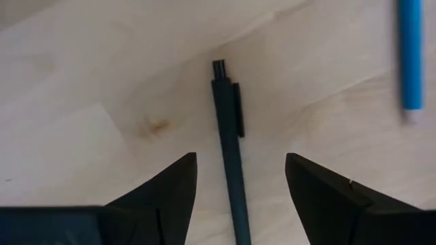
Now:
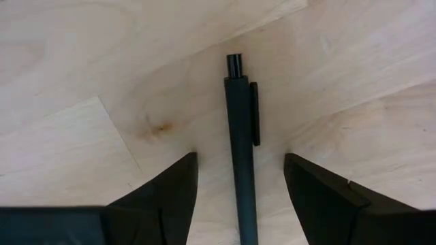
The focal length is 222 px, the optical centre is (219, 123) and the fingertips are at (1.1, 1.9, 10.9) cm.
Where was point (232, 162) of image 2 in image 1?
[222, 154]
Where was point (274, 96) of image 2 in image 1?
[254, 93]
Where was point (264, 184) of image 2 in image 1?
[251, 172]
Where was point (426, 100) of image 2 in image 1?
[376, 91]
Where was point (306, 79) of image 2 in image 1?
[280, 78]
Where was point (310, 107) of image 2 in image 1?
[284, 100]
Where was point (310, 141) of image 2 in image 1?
[287, 130]
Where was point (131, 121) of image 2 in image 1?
[131, 122]
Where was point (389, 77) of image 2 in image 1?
[346, 74]
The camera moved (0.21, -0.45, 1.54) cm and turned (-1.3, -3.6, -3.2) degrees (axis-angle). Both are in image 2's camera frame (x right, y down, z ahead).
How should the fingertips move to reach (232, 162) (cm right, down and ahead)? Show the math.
In image 1: (222, 154)
Lens distortion: small, but there's too little parallax to triangulate reliably
Estimated depth ≈ 10.8 cm
Right of the camera = (x - centre x) · depth / focal length = (232 - 219) · 10.8 / 222 = 0.6 cm
Down from the camera = (y - centre y) · depth / focal length = (162 - 123) · 10.8 / 222 = 1.9 cm
Offset = (right, down, depth) - fingertips = (0.6, 1.9, 10.8) - (1.1, 1.9, 10.9) = (-0.5, 0.0, -0.1) cm
If I closed now, would that point be between the fingertips? yes
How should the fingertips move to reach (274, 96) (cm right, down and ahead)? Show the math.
In image 1: (254, 93)
Lens distortion: small
With the camera's turn undone = (254, 93) rotated by (1.3, 3.6, 3.2) degrees = (270, 90)
Shift in y = 90 - 96 = -6 px, too small to triangulate
Estimated depth ≈ 9.6 cm
Right of the camera = (x - centre x) · depth / focal length = (274 - 219) · 9.6 / 222 = 2.4 cm
Down from the camera = (y - centre y) · depth / focal length = (96 - 123) · 9.6 / 222 = -1.2 cm
Offset = (right, down, depth) - fingertips = (2.4, -1.2, 9.6) - (1.1, 1.9, 10.9) = (1.3, -3.1, -1.3) cm
If I closed now, would that point be between the fingertips? no
